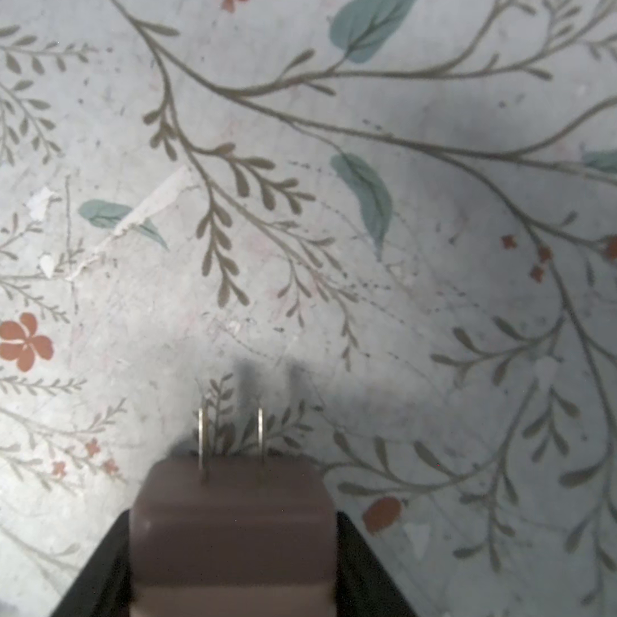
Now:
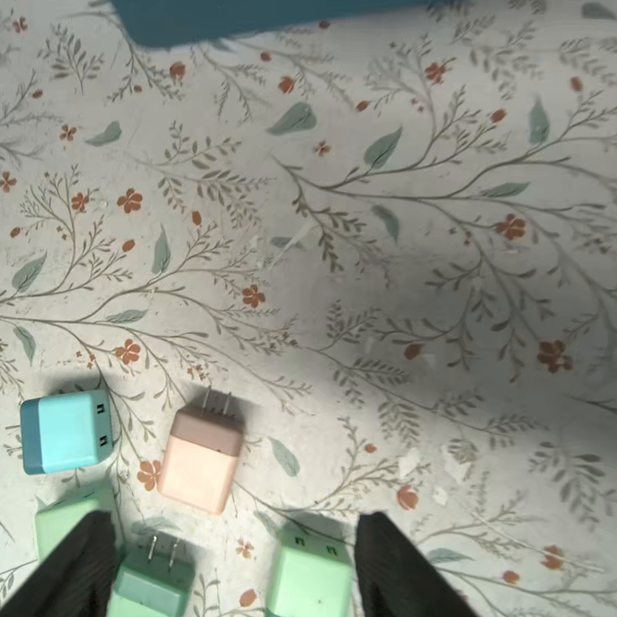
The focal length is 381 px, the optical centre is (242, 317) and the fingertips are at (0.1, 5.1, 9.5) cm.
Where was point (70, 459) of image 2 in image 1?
out of view
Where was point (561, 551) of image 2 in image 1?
out of view
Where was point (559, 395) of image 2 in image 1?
out of view
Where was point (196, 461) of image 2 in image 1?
out of view
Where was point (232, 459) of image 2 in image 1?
out of view
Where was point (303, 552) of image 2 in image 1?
out of view
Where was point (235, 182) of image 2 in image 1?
[7, 43]
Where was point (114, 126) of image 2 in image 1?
out of view
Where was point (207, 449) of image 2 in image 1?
out of view
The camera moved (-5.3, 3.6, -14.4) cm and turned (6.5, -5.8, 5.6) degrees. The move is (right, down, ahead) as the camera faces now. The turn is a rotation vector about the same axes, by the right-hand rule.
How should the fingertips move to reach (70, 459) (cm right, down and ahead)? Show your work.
Same point in image 1: out of view, so can't triangulate
Depth ≈ 22.0 cm
Right of the camera ≈ -10.0 cm
Down from the camera ≈ 7.7 cm
Offset = (right, down, depth) − fingertips = (-10.0, 7.7, 22.0) − (0.1, 5.1, 9.5) = (-10.1, 2.6, 12.5) cm
If I closed now, would that point be between the fingertips? no
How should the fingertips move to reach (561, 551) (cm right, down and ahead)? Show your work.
Same point in image 1: out of view, so can't triangulate
Depth ≈ 21.4 cm
Right of the camera ≈ 18.0 cm
Down from the camera ≈ 12.3 cm
Offset = (right, down, depth) − fingertips = (18.0, 12.3, 21.4) − (0.1, 5.1, 9.5) = (17.9, 7.2, 11.9) cm
If I closed now, would that point be between the fingertips? no
